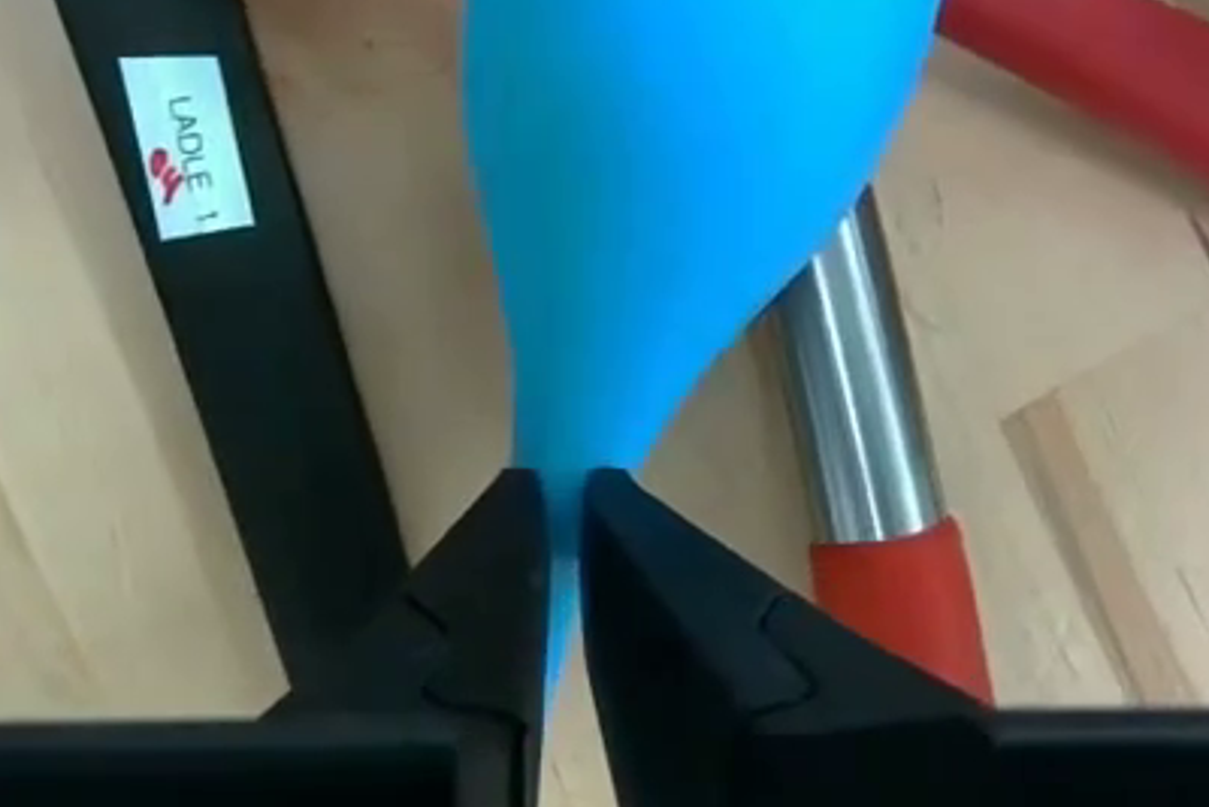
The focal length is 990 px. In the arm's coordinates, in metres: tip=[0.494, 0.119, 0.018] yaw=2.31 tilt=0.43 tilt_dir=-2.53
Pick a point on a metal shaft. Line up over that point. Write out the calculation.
Metal shaft: at (853, 421)
Spot straight below the gripper: (552, 505)
Gap right in the image ~ 0.038 m
Gap up in the image ~ 0.012 m
Image right, in the arm's axes = (cos(yaw), sin(yaw)) = (cos(2.31), sin(2.31)) = (-0.674, 0.739)
Image up, in the arm's axes = (-sin(yaw), cos(yaw)) = (-0.739, -0.674)
Move = gap right * image right + gap up * image up = 0.038 * (-0.674, 0.739) + 0.012 * (-0.739, -0.674) = (-0.034, 0.020) m
Goal = tip + move = (0.494, 0.119) + (-0.034, 0.020) = (0.460, 0.139) m
Length of the move = sqrt((-0.034)**2 + 0.020**2) = 0.039 m
Already lined up (within 0.02 m)? 0.039 >= 0.02, so no
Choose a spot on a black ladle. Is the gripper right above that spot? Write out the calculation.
Black ladle: at (207, 270)
Spot straight below the gripper: (552, 505)
Gap right in the image ~ -0.045 m
Gap up in the image ~ 0.030 m
Image right, in the arm's axes = (cos(yaw), sin(yaw)) = (cos(2.31), sin(2.31)) = (-0.674, 0.739)
Image up, in the arm's axes = (-sin(yaw), cos(yaw)) = (-0.739, -0.674)
Move = gap right * image right + gap up * image up = -0.045 * (-0.674, 0.739) + 0.030 * (-0.739, -0.674) = (0.008, -0.053) m
Goal = tip + move = (0.494, 0.119) + (0.008, -0.053) = (0.502, 0.066) m
Length of the move = sqrt(0.008**2 + (-0.053)**2) = 0.054 m
Lined up (within 0.02 m)? 0.054 >= 0.02, so no
